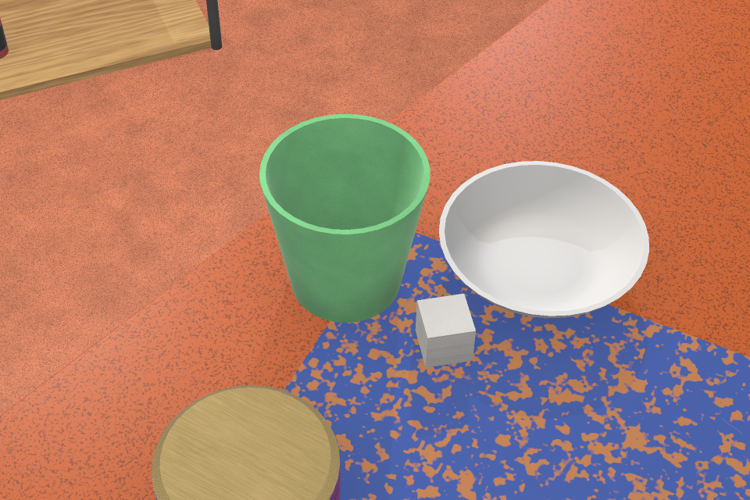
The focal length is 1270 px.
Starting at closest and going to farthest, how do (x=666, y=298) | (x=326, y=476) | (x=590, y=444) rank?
(x=326, y=476)
(x=590, y=444)
(x=666, y=298)

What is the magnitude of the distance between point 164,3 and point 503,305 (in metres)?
1.762

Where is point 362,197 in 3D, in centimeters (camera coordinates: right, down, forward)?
(-0.7, -2.8, 68.5)

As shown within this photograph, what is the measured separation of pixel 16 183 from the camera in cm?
200.0

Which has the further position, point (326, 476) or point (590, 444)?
point (590, 444)

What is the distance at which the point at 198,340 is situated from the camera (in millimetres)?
664

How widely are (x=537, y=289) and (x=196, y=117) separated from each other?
1495 millimetres

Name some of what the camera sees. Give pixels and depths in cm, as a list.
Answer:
- bowl [544,239]: 70.6 cm
- cup [344,194]: 68.5 cm

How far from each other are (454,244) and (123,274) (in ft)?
4.144

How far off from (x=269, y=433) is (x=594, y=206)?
9.38 inches

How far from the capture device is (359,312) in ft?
2.175

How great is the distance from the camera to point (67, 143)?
2.063 m

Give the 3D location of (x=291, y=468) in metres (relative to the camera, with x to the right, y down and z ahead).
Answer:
(-0.038, 0.098, 0.570)

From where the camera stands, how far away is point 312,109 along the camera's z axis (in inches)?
83.57

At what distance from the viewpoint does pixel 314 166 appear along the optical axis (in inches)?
26.30

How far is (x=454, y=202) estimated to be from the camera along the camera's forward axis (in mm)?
694

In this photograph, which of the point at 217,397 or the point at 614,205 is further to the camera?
the point at 614,205

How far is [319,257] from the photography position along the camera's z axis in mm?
621
